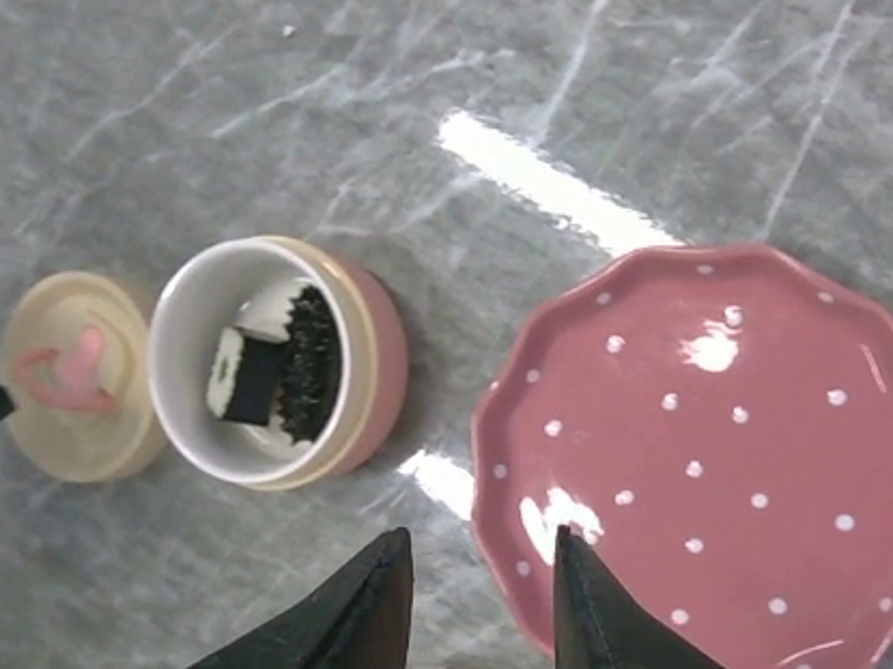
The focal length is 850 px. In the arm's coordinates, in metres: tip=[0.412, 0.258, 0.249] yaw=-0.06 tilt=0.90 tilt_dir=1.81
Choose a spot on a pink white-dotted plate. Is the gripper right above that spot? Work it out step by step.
Pink white-dotted plate: pixel (719, 414)
Spot straight below the gripper: (685, 471)
Error right in the image ≈ 0.014 m
Error up in the image ≈ 0.025 m
Image right, in the arm's axes = (cos(yaw), sin(yaw)) = (cos(-0.06), sin(-0.06)) = (0.998, -0.060)
Image up, in the arm's axes = (-sin(yaw), cos(yaw)) = (0.060, 0.998)
Move = error right * image right + error up * image up = 0.014 * (0.998, -0.060) + 0.025 * (0.060, 0.998) = (0.015, 0.024) m
New position = tip + move = (0.412, 0.258) + (0.015, 0.024) = (0.427, 0.282) m
Distance to move = sqrt(0.015^2 + 0.024^2) = 0.028 m
Lined up (within 0.02 m)? 0.028 >= 0.02, so no
